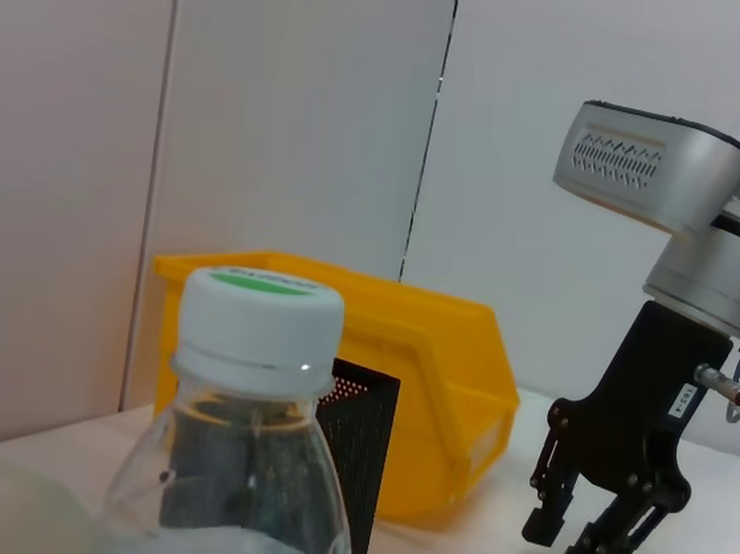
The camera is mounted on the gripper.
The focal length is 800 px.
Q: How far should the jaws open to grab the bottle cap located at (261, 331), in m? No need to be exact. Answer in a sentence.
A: Edge to edge, the bottle cap located at (261, 331) spans 0.03 metres.
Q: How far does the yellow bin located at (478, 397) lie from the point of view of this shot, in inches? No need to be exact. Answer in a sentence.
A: The z-distance from the camera to the yellow bin located at (478, 397) is 22 inches.
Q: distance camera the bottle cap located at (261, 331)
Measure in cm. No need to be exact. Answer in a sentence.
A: The depth of the bottle cap located at (261, 331) is 15 centimetres.
